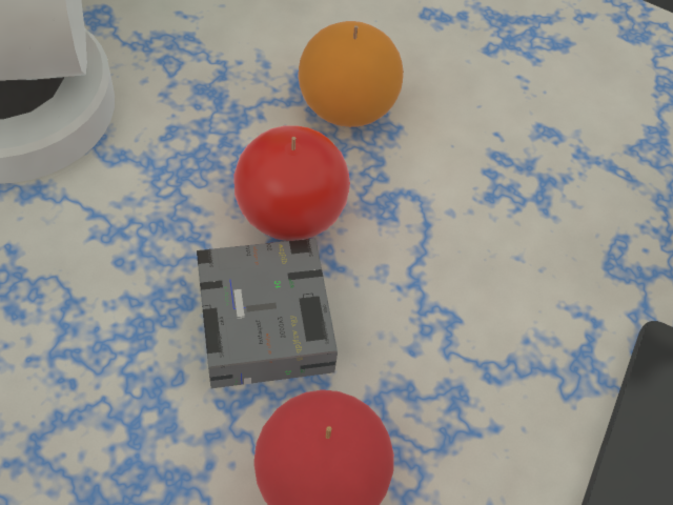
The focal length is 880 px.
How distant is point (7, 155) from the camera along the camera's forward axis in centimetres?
57.9

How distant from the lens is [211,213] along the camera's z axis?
1.978 feet

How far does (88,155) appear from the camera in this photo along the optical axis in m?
0.623

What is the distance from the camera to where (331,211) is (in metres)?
0.558

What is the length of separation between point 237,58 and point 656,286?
0.354m

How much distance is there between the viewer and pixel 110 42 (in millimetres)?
685

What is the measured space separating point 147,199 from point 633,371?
13.35 inches

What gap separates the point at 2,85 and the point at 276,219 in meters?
0.197

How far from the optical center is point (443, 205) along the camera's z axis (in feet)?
2.033

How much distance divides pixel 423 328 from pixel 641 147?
9.39 inches

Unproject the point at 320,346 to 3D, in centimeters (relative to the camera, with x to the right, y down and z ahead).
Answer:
(-1.0, 5.6, 51.9)

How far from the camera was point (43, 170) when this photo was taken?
602 mm

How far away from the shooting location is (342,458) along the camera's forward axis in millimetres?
442

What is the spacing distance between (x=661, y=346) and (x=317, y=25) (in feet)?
1.193

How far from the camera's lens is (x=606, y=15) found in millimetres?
742

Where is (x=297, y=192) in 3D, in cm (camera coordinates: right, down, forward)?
(-2.4, -3.7, 54.2)

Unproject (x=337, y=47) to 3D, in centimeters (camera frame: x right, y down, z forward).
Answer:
(0.0, -14.0, 60.3)
